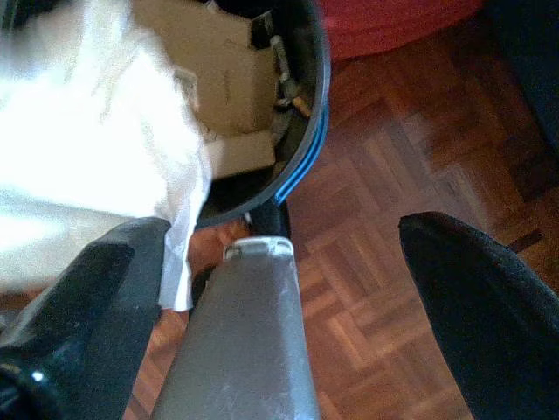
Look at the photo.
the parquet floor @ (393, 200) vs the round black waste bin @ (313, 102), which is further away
It's the parquet floor.

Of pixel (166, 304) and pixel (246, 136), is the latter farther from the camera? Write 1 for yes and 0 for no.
1

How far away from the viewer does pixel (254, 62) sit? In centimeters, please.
Its depth is about 39.6 centimeters.

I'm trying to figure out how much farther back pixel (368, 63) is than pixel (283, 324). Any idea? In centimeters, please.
Pixel (368, 63) sits 40.5 centimeters further back.

